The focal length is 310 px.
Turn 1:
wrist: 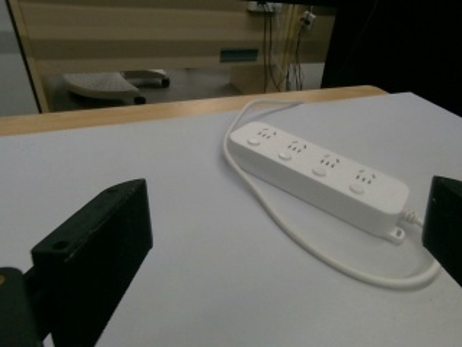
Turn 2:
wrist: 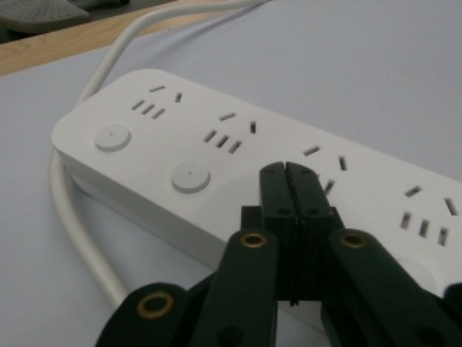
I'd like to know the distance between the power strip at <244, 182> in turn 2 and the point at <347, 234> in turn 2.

Roughly 54 millimeters in a straight line.

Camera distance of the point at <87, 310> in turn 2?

Depth: 124 millimeters.

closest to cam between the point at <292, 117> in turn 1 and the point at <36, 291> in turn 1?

That's the point at <36, 291> in turn 1.

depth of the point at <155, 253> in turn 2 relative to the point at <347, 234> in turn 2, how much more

The gap is 66 millimeters.

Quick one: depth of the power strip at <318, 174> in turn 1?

318 millimeters from the camera.

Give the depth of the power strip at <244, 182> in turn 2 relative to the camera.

Depth: 120 millimeters.

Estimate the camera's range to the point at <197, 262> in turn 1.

260 millimeters or so.

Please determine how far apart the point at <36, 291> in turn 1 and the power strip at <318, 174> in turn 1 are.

About 285 millimeters.

